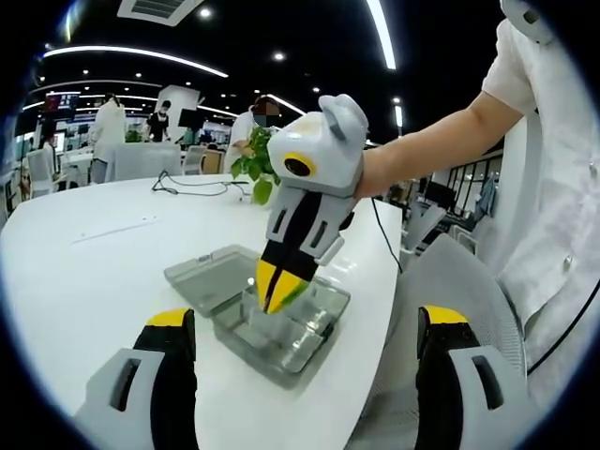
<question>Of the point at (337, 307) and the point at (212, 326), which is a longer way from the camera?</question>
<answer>the point at (337, 307)</answer>
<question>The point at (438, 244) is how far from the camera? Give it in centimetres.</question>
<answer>~36.8 centimetres</answer>
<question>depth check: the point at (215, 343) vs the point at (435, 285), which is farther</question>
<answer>the point at (435, 285)</answer>
